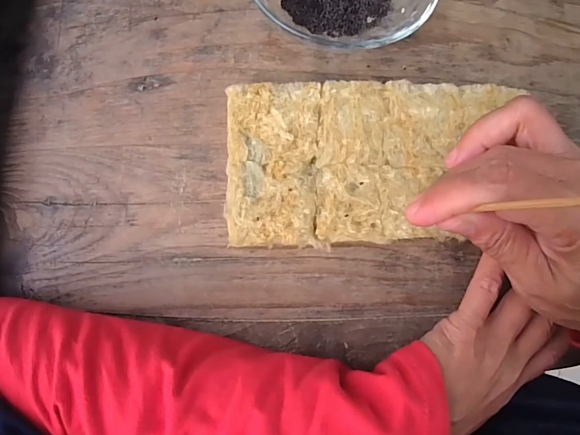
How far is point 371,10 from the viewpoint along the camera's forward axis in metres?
0.195

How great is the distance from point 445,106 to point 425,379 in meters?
0.126

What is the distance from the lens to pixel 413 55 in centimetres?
20.8

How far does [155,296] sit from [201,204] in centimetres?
5.2

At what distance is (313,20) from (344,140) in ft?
0.219

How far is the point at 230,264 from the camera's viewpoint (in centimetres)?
20.4

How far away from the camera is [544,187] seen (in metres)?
0.121

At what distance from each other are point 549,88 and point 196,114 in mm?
205

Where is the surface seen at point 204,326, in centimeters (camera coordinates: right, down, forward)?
(-4.4, 5.4, 20.4)

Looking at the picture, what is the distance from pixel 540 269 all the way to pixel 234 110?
0.148 m

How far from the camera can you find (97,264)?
0.664 feet

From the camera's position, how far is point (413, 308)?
0.207 m

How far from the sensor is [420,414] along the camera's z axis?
0.499ft

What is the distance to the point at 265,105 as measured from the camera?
185 mm

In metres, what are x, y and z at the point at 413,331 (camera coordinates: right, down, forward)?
(0.064, 0.060, 0.207)

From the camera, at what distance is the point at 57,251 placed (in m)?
0.202

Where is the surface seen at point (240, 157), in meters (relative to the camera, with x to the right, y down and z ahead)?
(-0.022, -0.027, 0.184)

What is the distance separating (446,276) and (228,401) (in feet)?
0.415
